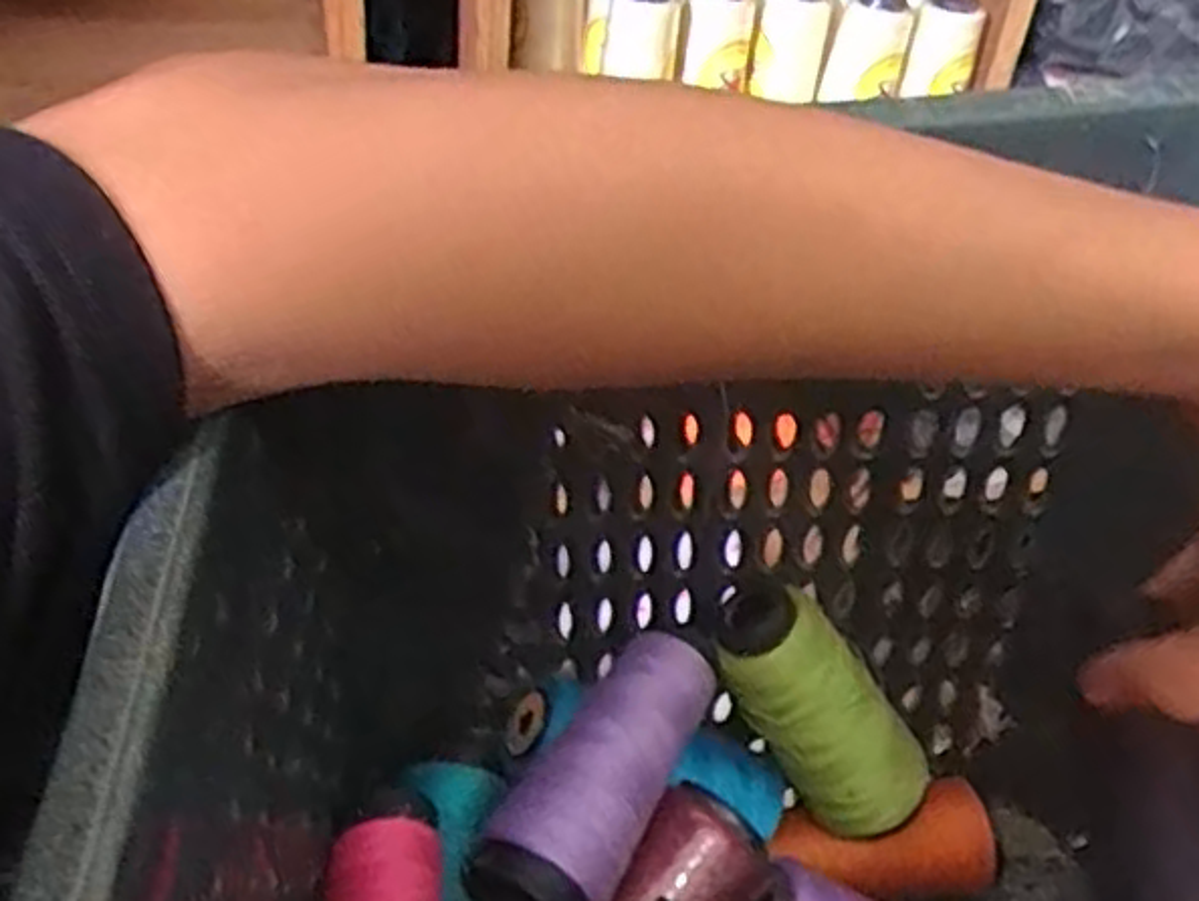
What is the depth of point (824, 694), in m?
0.421
